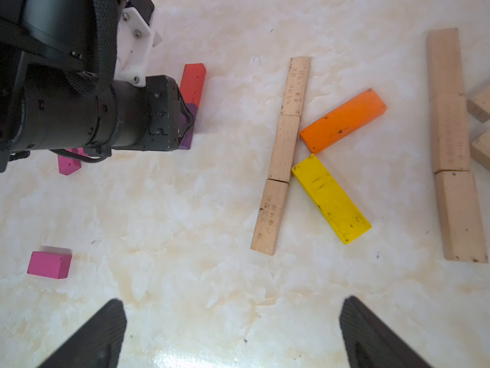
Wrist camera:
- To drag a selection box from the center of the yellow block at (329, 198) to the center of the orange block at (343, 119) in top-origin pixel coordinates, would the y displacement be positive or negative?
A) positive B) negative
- B) negative
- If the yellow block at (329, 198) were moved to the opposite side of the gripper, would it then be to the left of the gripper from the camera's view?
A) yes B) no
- A) yes
